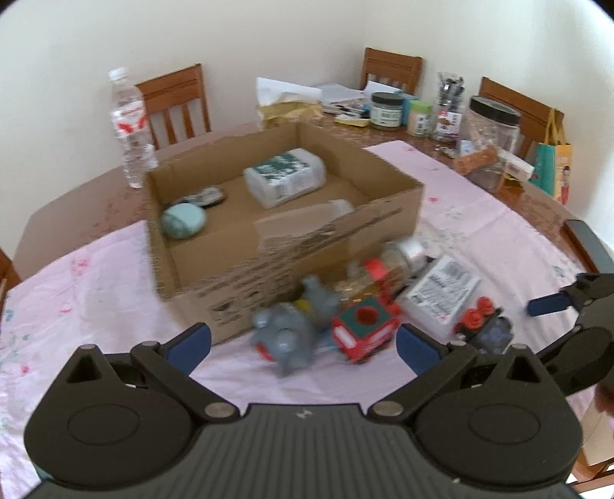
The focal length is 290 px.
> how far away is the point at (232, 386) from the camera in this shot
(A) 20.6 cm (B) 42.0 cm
A
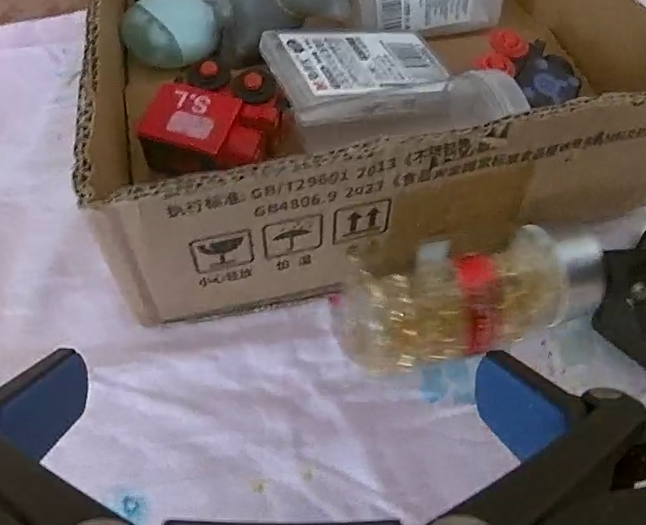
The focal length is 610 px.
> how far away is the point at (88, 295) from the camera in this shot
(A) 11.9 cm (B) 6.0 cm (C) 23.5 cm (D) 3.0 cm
C
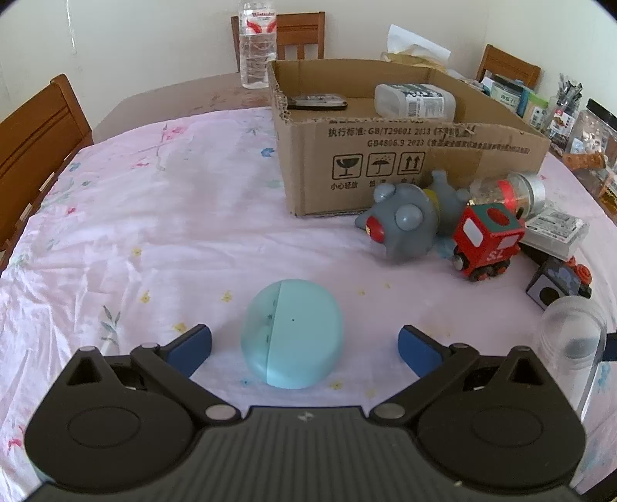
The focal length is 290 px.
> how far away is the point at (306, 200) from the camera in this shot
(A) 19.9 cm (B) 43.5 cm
A
